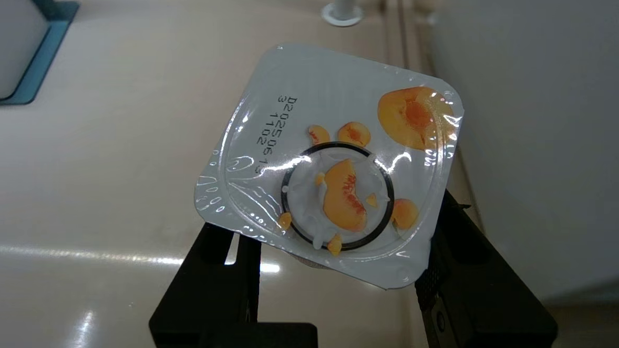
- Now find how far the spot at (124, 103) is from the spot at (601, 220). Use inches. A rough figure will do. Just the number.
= 18
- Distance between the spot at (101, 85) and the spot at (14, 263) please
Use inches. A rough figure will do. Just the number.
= 9
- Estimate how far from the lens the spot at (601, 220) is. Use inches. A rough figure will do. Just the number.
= 8
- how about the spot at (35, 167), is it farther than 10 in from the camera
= yep
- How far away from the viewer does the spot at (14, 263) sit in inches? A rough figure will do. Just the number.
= 12
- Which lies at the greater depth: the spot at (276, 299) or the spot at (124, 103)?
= spot at (124, 103)
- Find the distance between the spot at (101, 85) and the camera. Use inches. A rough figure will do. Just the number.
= 16
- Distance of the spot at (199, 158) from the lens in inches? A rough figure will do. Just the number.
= 14
